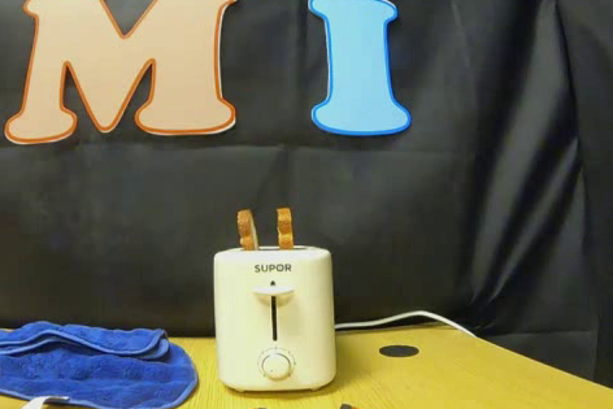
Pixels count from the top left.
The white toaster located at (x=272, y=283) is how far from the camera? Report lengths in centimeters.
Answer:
Roughly 42.6 centimeters from the viewpoint.
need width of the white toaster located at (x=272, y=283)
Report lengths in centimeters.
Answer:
Just about 12.8 centimeters.
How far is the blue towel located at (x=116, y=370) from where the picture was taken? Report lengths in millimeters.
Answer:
Maybe 426 millimeters.
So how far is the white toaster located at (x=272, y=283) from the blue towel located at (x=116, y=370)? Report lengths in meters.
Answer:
Roughly 0.223 meters in a straight line.
